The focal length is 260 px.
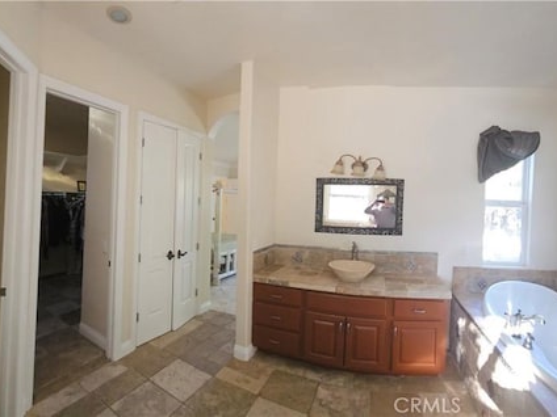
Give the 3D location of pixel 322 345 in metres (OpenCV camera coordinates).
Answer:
(0.38, 1.14, 2.12)

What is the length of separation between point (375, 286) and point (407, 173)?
1.21 meters

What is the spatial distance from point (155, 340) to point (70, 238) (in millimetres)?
3014

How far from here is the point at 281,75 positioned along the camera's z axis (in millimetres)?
2467

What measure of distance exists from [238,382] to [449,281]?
2.16 m

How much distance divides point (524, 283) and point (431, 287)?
1018 mm

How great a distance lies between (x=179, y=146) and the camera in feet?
8.96

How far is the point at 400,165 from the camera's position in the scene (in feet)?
8.45

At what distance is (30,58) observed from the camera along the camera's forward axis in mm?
1657

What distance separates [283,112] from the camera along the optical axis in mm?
2788

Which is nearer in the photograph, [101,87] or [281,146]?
[101,87]

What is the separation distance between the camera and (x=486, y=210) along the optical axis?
2526mm

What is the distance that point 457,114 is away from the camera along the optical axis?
2.47m

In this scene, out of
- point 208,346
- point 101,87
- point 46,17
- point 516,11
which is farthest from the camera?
point 208,346

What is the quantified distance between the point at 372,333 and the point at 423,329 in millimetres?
403

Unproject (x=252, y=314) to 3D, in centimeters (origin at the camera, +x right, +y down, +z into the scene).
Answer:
(-22, 96, 235)

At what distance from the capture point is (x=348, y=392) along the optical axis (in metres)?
1.89

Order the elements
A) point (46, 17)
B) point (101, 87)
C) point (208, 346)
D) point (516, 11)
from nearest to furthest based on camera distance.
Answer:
point (516, 11), point (46, 17), point (101, 87), point (208, 346)

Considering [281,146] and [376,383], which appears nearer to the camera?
[376,383]

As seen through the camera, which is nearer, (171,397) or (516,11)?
(516,11)

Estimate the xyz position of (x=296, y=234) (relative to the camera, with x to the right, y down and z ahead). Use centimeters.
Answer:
(21, 28, 280)

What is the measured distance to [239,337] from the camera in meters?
2.31

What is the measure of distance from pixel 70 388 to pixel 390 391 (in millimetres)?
2343
